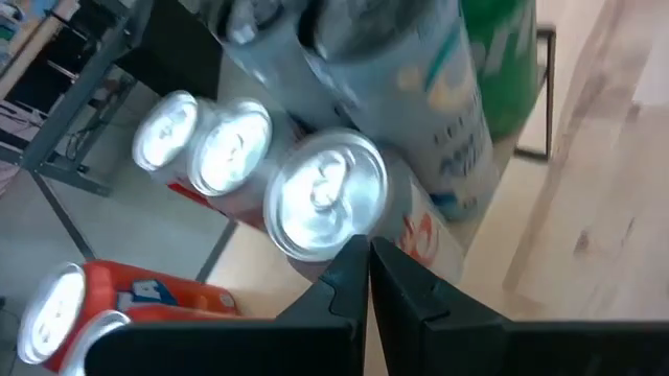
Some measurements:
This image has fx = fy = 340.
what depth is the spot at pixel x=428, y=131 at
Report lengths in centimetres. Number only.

13.4

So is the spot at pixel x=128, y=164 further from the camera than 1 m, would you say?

Yes.

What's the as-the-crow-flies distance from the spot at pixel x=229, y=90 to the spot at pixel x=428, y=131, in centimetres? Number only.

232.9

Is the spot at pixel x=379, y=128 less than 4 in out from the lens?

No.

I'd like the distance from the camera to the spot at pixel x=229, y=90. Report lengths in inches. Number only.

88.2

